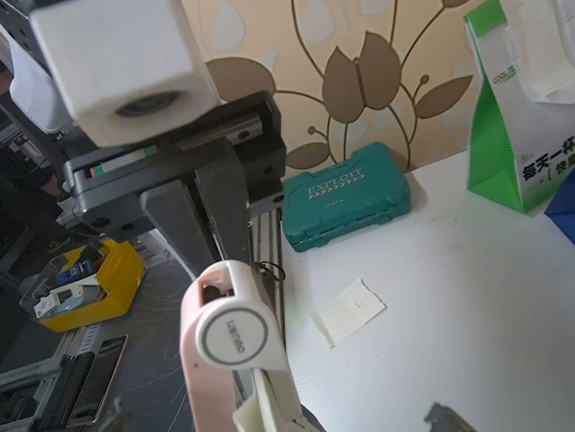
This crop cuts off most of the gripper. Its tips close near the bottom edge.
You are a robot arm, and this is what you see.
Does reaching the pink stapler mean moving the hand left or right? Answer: left
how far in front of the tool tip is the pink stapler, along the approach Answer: 1.4cm
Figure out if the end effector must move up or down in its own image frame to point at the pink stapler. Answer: up
